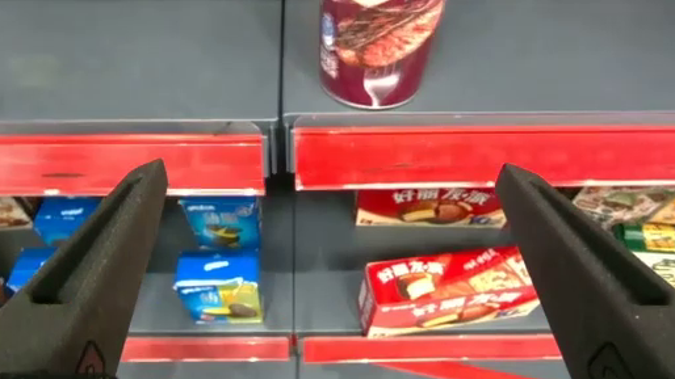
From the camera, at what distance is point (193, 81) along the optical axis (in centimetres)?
26.9

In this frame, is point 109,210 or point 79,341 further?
point 109,210

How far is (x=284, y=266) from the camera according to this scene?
60.8 cm

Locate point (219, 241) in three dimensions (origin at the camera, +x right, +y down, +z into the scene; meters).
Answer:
(-0.162, 0.072, 0.577)

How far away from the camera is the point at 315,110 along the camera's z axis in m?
0.255

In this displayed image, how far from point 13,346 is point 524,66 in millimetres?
295

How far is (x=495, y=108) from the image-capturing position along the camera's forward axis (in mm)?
260

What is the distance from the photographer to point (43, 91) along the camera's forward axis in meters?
0.261

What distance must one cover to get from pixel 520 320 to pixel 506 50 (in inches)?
16.19

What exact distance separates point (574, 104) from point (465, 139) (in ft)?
0.224

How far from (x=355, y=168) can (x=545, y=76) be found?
13.3cm

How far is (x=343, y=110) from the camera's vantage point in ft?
0.837

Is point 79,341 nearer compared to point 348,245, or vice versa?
point 79,341

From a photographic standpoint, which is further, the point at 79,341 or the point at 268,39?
the point at 268,39

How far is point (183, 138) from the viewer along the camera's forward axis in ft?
0.818

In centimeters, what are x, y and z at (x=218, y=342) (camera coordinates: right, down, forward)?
(-15.6, 20.1, 55.1)

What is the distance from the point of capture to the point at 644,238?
0.503 metres

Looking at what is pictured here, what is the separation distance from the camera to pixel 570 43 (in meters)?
0.297

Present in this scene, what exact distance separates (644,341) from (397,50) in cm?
18.3

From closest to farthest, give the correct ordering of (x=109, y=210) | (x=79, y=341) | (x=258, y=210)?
(x=79, y=341) → (x=109, y=210) → (x=258, y=210)

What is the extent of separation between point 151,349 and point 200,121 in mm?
421

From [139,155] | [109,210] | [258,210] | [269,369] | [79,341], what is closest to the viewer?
[79,341]

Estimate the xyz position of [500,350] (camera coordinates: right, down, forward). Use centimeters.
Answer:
(21.6, 21.5, 58.7)
